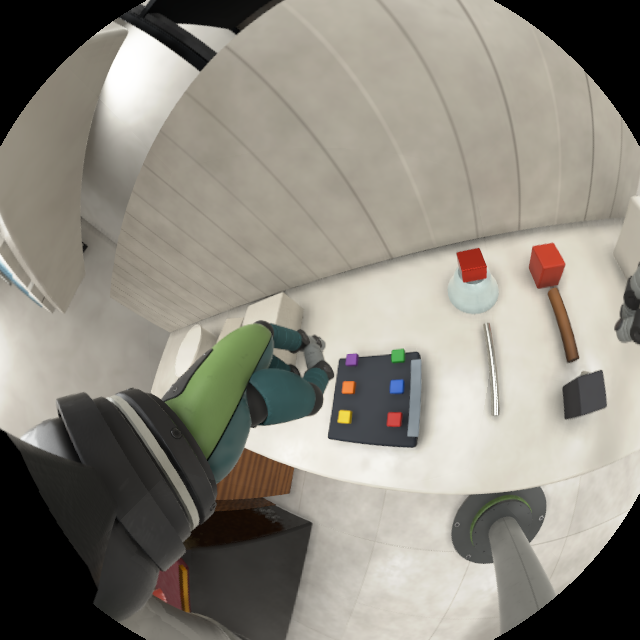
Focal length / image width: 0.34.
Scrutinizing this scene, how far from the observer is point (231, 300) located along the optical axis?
2.932 feet

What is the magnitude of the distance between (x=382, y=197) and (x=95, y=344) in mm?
2469

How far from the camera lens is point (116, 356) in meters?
1.459

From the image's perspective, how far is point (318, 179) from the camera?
0.382 meters

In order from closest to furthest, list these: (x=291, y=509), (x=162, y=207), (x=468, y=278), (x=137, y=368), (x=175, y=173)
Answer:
(x=468, y=278) → (x=175, y=173) → (x=162, y=207) → (x=291, y=509) → (x=137, y=368)

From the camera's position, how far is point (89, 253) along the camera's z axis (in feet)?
4.082

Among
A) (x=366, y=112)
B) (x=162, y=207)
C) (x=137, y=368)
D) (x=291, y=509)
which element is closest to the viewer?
(x=366, y=112)

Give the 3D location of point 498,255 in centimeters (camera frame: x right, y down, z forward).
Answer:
(41.2, -14.9, 37.3)

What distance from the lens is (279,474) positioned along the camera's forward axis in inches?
48.63

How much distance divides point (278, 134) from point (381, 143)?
0.618ft

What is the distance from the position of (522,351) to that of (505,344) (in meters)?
0.038

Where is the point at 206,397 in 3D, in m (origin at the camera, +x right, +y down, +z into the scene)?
(-0.043, 0.029, 0.072)

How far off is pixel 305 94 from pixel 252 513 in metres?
1.887

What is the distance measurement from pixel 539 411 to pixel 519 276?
0.909 ft

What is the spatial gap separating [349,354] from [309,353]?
29.6cm

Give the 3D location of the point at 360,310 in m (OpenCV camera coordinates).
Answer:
(0.101, -0.024, 0.542)

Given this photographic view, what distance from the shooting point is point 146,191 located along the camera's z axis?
1.319 feet

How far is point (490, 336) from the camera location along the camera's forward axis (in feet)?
1.029

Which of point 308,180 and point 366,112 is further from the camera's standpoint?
point 308,180

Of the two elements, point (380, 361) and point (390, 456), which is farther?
point (380, 361)

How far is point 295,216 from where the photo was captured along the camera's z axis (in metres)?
0.478

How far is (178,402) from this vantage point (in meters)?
0.068

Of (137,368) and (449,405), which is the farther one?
(137,368)
